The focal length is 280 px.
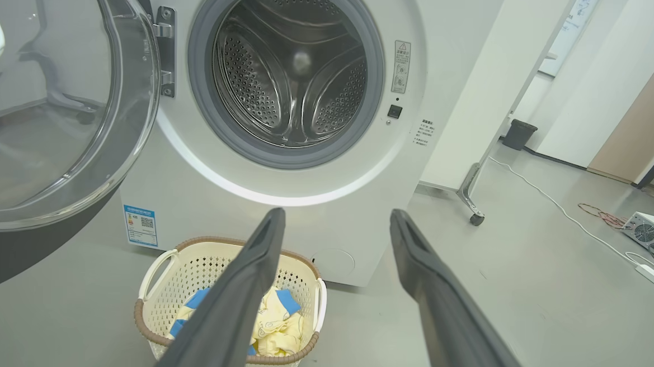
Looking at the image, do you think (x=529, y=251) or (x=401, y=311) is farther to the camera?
(x=529, y=251)

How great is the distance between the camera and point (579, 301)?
0.920m

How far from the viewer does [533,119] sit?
3232mm

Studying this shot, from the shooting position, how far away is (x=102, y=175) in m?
0.304

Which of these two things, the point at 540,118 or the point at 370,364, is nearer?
the point at 370,364

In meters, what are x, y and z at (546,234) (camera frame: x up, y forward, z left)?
(-0.254, 1.315, -1.087)

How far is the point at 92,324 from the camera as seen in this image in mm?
502

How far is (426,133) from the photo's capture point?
0.500 metres

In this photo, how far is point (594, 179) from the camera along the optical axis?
2820 millimetres

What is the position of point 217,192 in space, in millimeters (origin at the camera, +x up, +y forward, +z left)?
(-19, 566, 222)

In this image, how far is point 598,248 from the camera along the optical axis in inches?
52.19

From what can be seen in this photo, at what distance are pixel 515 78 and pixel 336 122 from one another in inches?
39.49

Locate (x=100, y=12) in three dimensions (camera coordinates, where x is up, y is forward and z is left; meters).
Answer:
(0.191, 0.294, 0.251)

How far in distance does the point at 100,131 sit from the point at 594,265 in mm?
1763

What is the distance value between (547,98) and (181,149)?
13.019ft

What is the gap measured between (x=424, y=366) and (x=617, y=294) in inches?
40.92

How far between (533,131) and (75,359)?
4079mm

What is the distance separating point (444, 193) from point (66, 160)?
1.464m

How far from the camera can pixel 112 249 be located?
2.136 ft

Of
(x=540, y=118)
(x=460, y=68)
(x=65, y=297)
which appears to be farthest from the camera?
(x=540, y=118)

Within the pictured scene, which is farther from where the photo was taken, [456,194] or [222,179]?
[456,194]

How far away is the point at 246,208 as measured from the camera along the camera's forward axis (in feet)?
1.920

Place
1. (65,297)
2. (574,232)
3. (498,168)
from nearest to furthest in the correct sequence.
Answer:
(65,297) → (574,232) → (498,168)
